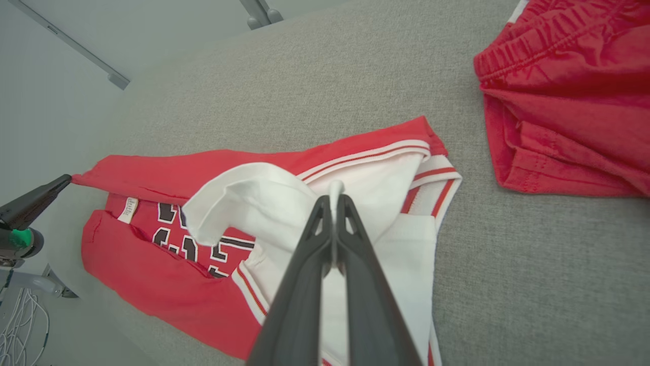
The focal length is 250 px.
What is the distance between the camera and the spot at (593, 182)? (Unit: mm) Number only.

123

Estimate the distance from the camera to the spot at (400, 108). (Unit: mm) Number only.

198

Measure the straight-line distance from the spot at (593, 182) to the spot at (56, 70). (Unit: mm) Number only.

1561

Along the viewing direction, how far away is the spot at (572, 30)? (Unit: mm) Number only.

126

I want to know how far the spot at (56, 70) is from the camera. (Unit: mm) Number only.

966

